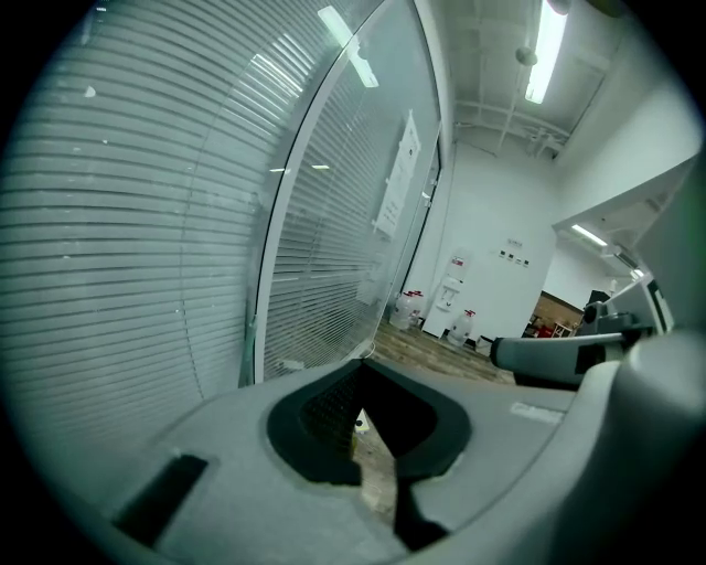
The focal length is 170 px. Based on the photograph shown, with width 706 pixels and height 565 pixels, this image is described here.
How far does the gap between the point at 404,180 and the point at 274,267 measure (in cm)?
87.6

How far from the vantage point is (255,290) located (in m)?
0.38

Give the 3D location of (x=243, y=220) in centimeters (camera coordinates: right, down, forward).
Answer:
(-24.6, -12.9, 30.7)

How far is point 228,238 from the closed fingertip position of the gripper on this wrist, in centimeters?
36.2

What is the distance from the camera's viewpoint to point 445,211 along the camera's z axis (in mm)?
2257

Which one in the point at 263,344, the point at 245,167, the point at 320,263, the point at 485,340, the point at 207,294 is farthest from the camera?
the point at 485,340

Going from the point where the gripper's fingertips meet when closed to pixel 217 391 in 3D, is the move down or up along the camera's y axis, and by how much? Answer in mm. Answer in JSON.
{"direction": "down", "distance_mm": 277}

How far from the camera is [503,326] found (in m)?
1.98

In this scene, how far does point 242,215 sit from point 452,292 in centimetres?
243.9

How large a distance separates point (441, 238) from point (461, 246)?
0.32 m

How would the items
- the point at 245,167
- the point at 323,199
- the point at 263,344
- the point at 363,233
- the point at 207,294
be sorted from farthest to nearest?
the point at 363,233
the point at 323,199
the point at 263,344
the point at 207,294
the point at 245,167

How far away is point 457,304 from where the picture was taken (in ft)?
7.42

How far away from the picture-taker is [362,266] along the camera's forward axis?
87.3 centimetres

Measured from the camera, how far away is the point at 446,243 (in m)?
2.31

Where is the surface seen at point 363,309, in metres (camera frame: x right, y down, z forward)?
(0.042, 0.203, 1.135)

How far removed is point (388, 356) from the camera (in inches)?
60.29

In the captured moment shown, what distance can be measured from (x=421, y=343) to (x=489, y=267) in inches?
58.01

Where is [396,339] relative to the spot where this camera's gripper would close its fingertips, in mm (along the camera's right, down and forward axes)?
(464, 663, 1815)

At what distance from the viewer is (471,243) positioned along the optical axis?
214.3 centimetres

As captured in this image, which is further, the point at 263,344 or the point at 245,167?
the point at 263,344

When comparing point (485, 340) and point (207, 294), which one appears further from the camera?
point (485, 340)

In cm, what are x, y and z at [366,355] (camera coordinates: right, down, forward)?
(8.7, 70.5, 146.9)

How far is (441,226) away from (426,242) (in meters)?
0.34

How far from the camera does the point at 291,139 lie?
31.0 centimetres

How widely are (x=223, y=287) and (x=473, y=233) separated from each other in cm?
279.0

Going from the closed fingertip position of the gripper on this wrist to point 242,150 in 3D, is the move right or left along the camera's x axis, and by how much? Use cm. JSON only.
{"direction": "left", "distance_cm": 23.2}
